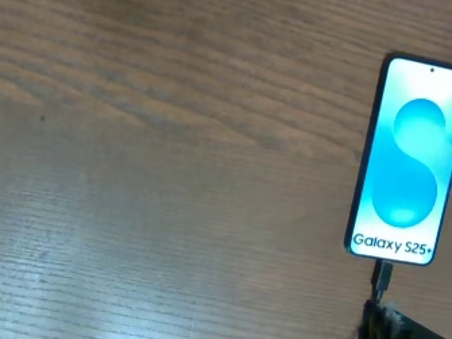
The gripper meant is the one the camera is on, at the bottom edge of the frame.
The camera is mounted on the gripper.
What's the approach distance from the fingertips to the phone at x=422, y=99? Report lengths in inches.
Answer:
10.2
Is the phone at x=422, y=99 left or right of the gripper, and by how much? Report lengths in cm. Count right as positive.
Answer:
20.2
